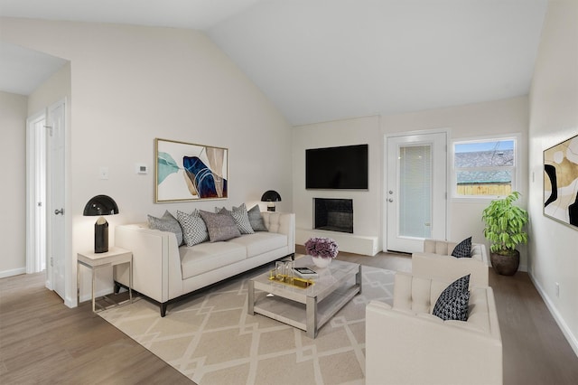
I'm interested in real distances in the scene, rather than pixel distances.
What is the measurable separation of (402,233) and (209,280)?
3452mm

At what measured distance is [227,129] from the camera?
455 centimetres

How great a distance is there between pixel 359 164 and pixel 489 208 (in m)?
2.07

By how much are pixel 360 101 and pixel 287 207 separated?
253cm

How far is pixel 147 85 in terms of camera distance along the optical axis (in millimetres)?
3467

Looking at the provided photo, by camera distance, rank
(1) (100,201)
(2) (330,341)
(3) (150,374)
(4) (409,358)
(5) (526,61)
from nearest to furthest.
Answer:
(4) (409,358) → (3) (150,374) → (2) (330,341) → (1) (100,201) → (5) (526,61)

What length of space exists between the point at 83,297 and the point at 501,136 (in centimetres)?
569

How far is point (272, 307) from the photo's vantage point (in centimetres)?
269

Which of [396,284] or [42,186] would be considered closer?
[396,284]

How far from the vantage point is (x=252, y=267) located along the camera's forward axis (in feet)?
11.9

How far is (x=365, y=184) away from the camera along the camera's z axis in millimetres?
5082

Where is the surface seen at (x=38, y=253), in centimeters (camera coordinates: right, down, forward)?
(-344, 84, 384)

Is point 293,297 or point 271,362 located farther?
point 293,297

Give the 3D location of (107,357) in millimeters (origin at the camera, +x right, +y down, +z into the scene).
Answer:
(-1321, 1197, 2031)

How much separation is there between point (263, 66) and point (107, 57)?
2289 millimetres

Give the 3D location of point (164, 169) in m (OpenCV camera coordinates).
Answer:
(-1.62, -0.30, 3.65)

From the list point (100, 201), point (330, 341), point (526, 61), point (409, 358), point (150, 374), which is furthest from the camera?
point (526, 61)

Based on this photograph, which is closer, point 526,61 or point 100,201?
point 100,201

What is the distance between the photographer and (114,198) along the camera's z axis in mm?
3184

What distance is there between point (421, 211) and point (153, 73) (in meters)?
4.51

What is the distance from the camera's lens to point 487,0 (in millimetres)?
2854

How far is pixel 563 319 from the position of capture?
2.39m

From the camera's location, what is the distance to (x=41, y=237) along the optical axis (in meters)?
3.85
